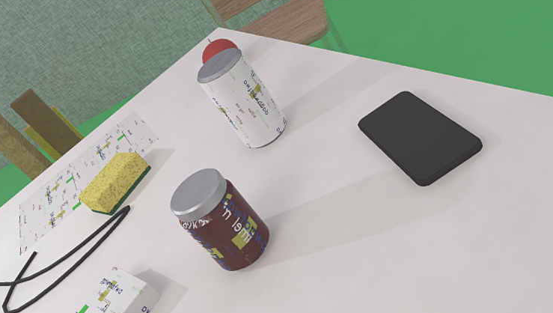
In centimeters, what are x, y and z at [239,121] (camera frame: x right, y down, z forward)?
(-4.6, -4.4, 62.3)

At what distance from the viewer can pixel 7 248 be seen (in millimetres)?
850

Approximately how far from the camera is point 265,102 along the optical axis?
62.2 centimetres

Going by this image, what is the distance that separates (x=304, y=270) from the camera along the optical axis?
45.8cm

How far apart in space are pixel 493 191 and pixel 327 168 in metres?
0.183

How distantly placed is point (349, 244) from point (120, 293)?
0.260m

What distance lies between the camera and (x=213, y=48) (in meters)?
0.851

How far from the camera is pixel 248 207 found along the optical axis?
19.32 inches

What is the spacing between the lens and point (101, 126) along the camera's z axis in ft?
3.492

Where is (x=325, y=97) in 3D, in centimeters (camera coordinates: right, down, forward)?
(6.5, -7.8, 66.0)

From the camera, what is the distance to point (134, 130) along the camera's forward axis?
940 millimetres

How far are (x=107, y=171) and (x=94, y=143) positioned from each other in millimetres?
265

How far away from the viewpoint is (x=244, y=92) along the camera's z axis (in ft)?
1.972

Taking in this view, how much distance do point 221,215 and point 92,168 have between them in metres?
0.541

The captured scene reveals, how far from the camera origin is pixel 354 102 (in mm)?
614

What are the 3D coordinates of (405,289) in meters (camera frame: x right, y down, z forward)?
(0.100, 0.103, 0.389)

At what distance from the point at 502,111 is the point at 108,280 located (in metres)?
0.457

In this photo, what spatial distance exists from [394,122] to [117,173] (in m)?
0.430
